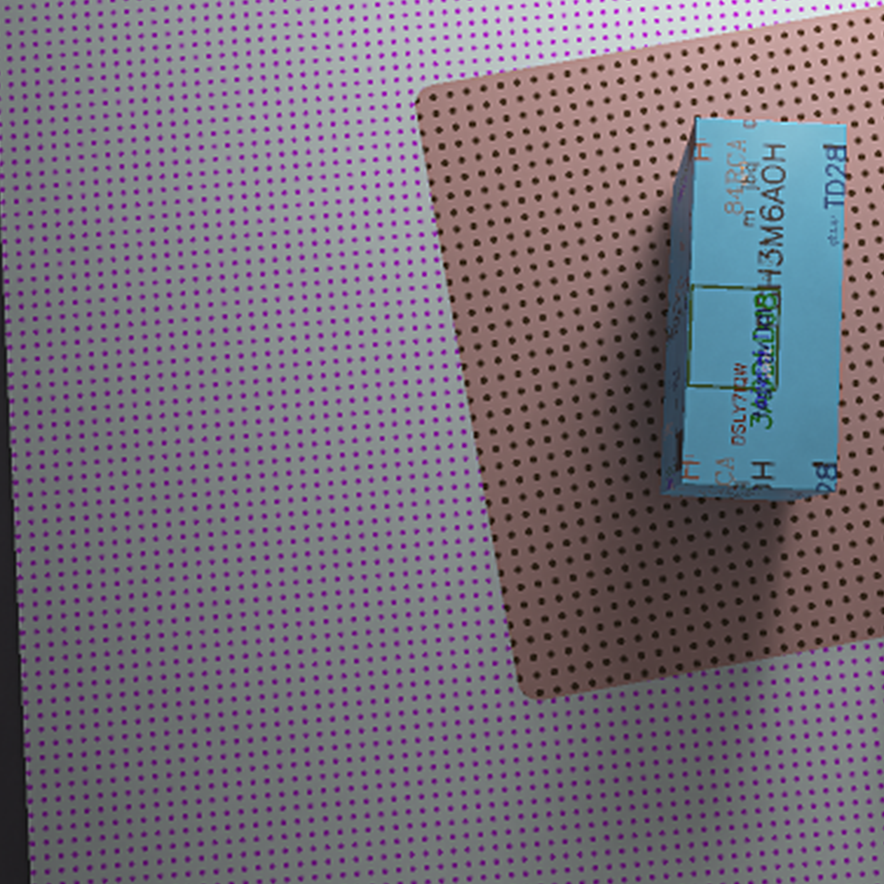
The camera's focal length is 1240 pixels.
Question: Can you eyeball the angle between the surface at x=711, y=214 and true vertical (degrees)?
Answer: 90

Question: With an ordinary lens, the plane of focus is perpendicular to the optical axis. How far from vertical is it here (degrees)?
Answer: 83

